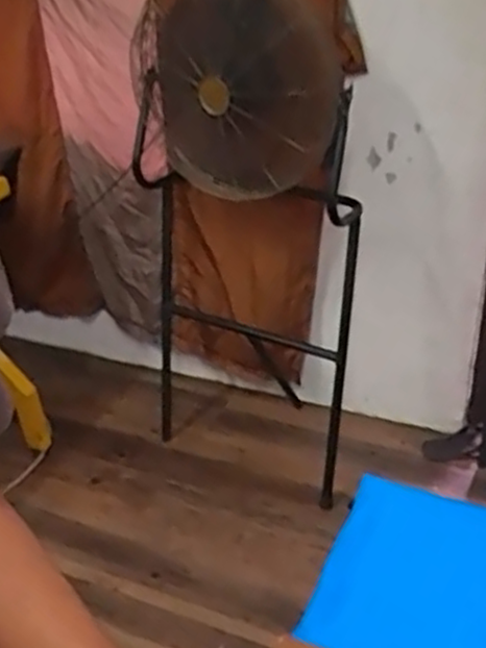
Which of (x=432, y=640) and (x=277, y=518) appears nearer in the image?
(x=432, y=640)

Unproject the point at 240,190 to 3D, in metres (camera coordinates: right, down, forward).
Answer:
(-0.006, -0.303, 1.736)

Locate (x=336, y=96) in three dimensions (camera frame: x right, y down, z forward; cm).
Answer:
(18.5, -45.1, 152.3)

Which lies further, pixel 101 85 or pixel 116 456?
pixel 116 456

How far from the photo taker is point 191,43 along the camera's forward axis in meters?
1.588

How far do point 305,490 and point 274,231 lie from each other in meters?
0.697

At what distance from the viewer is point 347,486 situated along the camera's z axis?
81.92 inches

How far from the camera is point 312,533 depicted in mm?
1929

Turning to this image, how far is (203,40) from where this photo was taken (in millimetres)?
1576

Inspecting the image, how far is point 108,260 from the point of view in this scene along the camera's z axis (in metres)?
2.355

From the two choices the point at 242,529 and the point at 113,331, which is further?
the point at 113,331

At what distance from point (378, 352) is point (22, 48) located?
4.293ft

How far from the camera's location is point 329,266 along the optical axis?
2012mm

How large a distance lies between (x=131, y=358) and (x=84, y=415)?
9.87 inches

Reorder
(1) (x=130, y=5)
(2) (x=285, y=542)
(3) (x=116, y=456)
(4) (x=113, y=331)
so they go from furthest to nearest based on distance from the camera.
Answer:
(4) (x=113, y=331) → (3) (x=116, y=456) → (2) (x=285, y=542) → (1) (x=130, y=5)

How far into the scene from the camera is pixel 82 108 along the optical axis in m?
2.068

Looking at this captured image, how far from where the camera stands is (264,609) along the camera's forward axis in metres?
1.734

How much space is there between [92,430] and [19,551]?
199.8 cm

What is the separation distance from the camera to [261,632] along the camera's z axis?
168.5 cm

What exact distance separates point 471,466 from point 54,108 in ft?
5.069

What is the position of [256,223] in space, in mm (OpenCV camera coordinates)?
(34, -263, 2007)

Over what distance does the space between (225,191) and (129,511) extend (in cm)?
89.9

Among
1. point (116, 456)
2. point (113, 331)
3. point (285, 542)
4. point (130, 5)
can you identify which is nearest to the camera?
point (130, 5)
